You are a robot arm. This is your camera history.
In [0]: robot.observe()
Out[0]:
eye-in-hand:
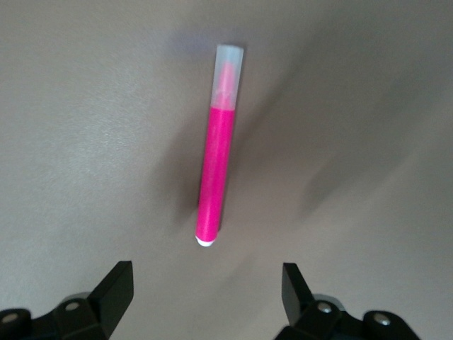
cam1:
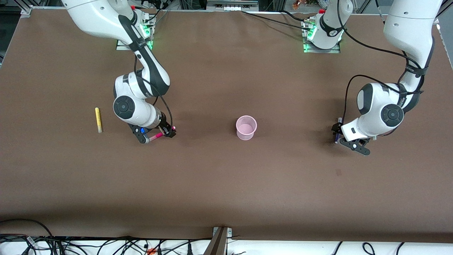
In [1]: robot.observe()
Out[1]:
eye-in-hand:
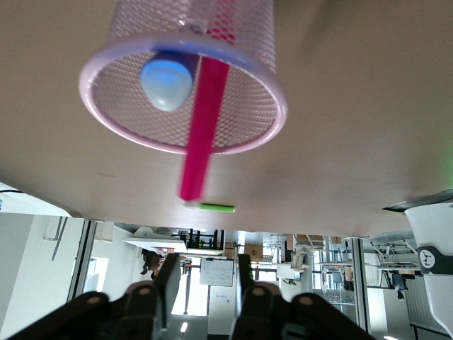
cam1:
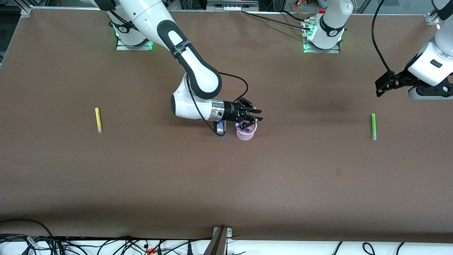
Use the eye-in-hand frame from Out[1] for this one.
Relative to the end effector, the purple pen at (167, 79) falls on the left.
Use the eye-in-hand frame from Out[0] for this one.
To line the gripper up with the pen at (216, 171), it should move 0.3 cm to the right and 5.8 cm up.
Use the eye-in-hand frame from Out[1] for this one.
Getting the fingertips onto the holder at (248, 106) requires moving 2.1 cm to the right, 9.5 cm up and 1.2 cm back.
